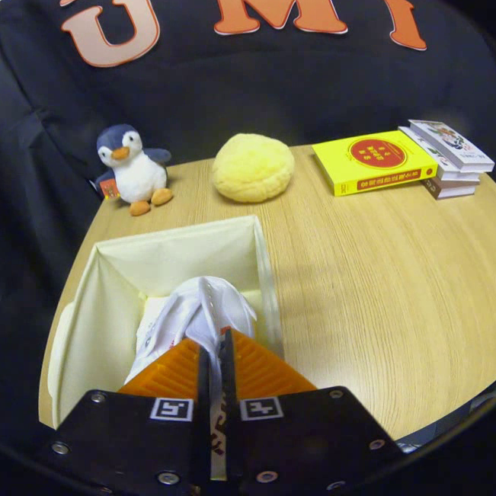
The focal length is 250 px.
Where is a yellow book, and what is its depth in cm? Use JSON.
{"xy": [373, 162], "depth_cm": 42.4}
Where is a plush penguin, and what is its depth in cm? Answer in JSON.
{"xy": [133, 168], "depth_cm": 49.4}
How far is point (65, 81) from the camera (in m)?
0.544
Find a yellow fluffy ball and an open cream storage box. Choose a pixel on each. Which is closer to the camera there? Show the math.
Yellow fluffy ball: pixel (251, 167), depth ≈ 42.1 cm
Open cream storage box: pixel (116, 267), depth ≈ 28.7 cm
Comparison: 28.7 < 42.1
Closer to the camera: open cream storage box
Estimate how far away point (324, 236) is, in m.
0.400
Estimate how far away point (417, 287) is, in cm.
28.5
